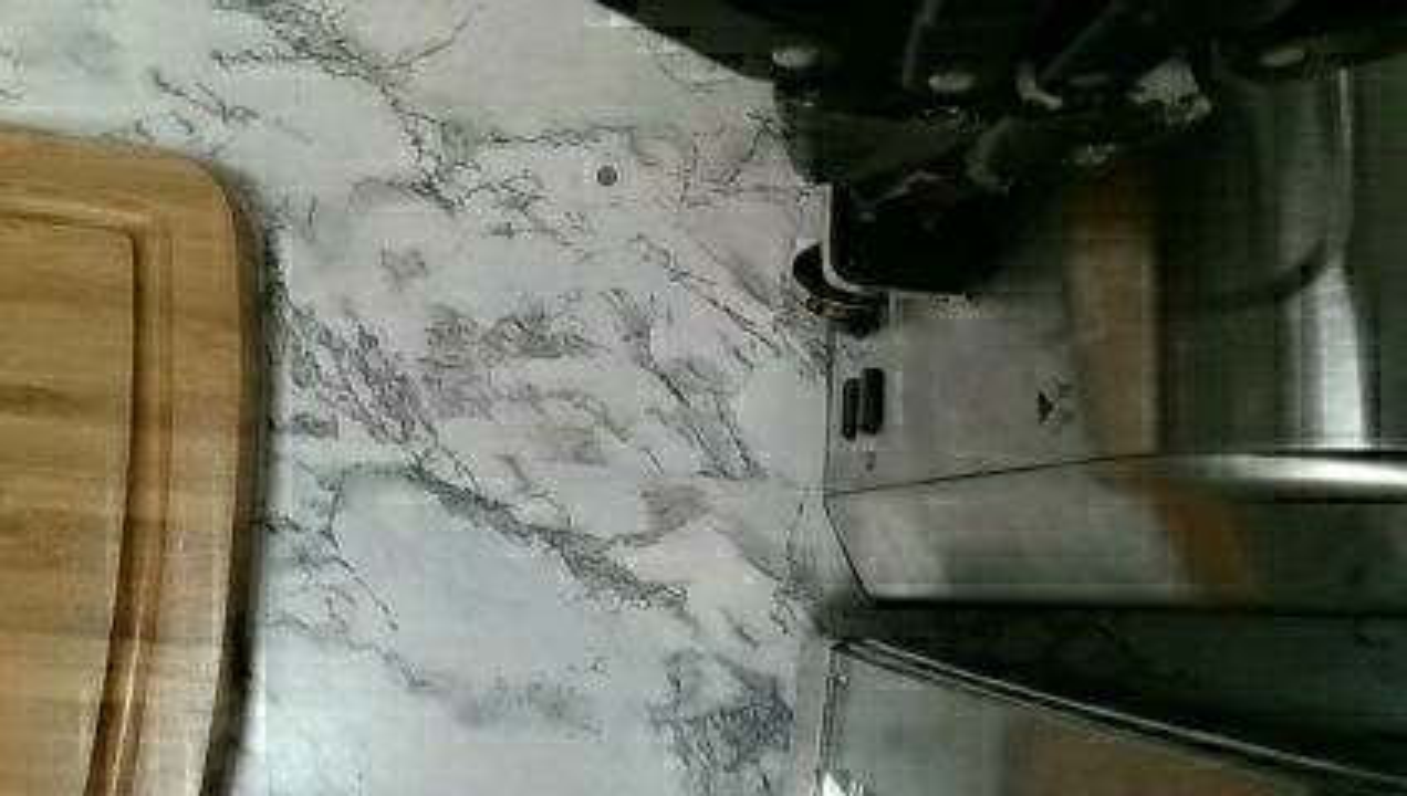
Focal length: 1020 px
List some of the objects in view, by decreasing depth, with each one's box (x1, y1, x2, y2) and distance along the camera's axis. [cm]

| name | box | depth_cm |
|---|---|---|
| wooden cutting board | [0, 129, 259, 796] | 26.1 |
| silver metal toaster | [826, 60, 1407, 610] | 15.1 |

